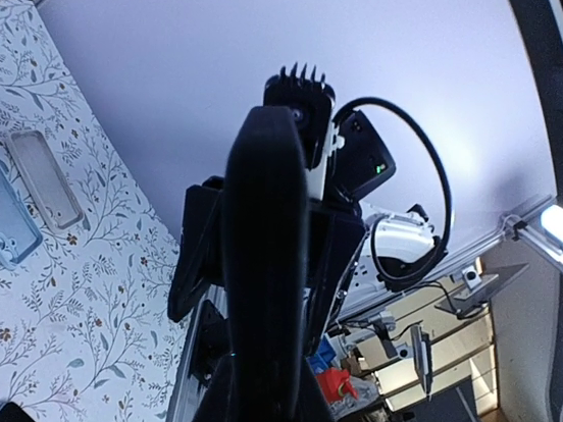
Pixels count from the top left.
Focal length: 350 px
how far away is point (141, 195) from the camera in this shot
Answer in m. About 0.65 meters.
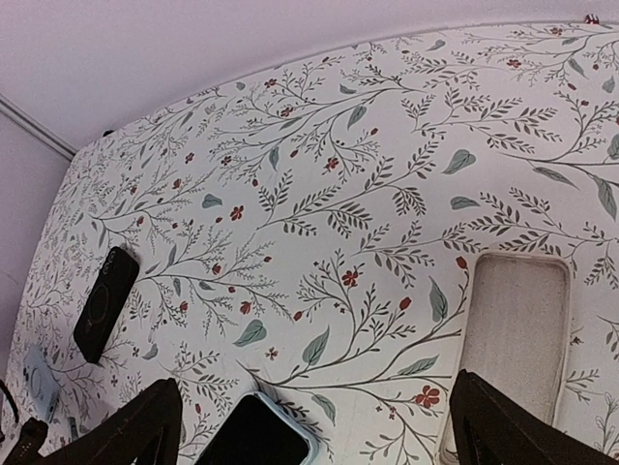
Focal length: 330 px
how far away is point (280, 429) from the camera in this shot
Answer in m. About 0.21 meters.
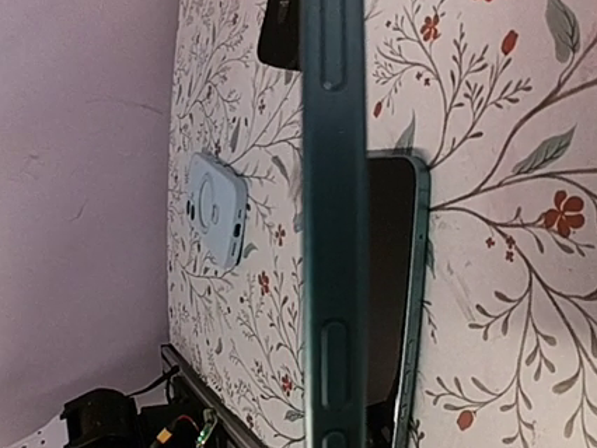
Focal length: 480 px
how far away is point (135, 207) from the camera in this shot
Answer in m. About 0.71 meters.
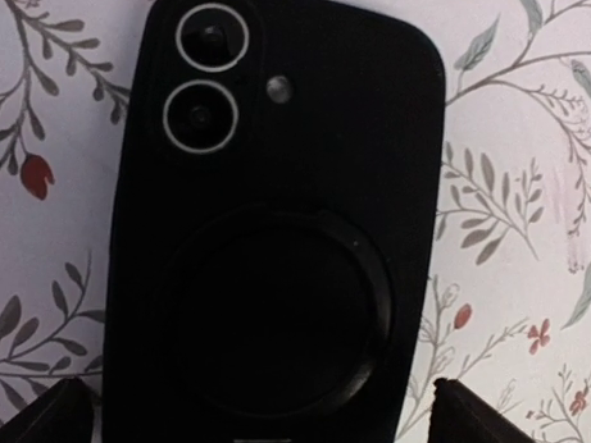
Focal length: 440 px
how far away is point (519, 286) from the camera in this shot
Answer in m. About 0.13 meters.
